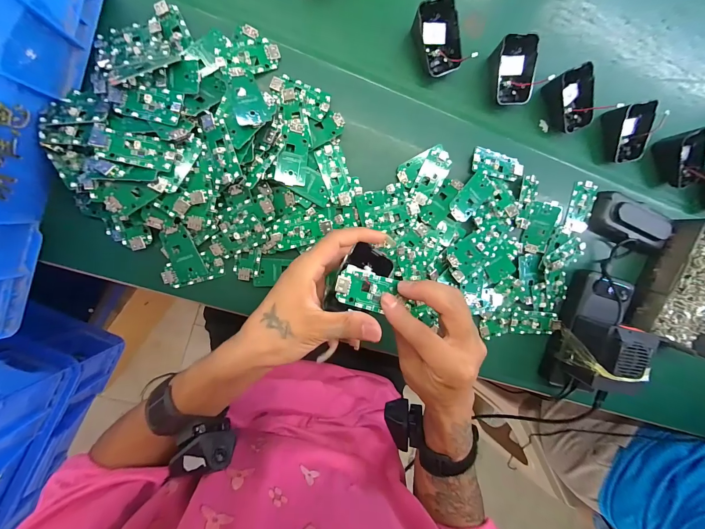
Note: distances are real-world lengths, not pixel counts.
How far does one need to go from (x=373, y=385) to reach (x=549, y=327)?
0.26 meters

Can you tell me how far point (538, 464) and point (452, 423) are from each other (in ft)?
2.27

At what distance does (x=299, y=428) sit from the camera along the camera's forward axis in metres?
0.41

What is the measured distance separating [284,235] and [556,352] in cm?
37.6

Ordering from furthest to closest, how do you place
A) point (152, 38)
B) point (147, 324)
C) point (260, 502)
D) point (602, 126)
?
1. point (147, 324)
2. point (602, 126)
3. point (152, 38)
4. point (260, 502)

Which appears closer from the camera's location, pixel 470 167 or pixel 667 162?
pixel 470 167

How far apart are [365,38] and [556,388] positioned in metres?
0.51

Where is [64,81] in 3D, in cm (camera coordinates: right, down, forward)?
(-27.7, -17.5, 29.4)

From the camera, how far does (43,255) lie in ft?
1.05

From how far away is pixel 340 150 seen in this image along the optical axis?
33.7 cm

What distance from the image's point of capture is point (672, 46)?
405mm

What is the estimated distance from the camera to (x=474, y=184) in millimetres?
363

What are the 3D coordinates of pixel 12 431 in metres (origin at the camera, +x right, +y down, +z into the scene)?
(-0.469, 0.230, 0.423)

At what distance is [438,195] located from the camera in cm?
36.1

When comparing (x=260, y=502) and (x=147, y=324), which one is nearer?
(x=260, y=502)

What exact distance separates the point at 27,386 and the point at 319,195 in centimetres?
47.7

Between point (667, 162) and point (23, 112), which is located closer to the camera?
point (23, 112)

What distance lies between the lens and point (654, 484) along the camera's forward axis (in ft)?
1.66

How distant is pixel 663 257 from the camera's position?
40.2 centimetres

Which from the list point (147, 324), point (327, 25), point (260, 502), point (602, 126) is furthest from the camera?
point (147, 324)

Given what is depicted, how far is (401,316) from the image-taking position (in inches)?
9.88

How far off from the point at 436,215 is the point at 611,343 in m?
0.24

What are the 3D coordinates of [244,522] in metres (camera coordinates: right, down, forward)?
(-0.086, 0.206, 0.245)
